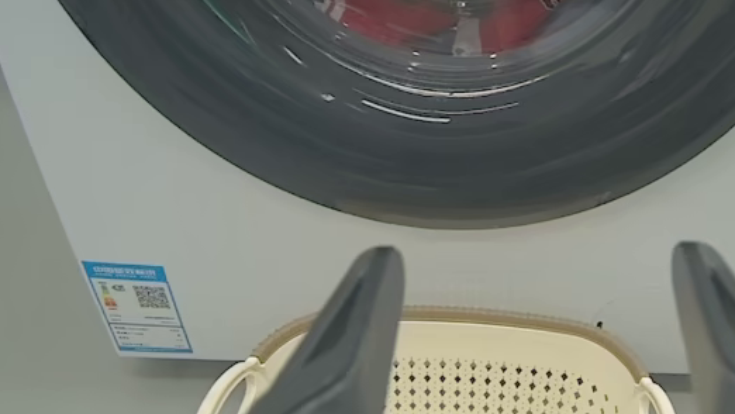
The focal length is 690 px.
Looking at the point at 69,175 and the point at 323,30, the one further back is the point at 69,175.
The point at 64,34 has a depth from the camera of 19 inches.
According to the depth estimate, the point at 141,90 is 18 inches from the camera.
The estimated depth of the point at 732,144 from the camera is 17 inches.
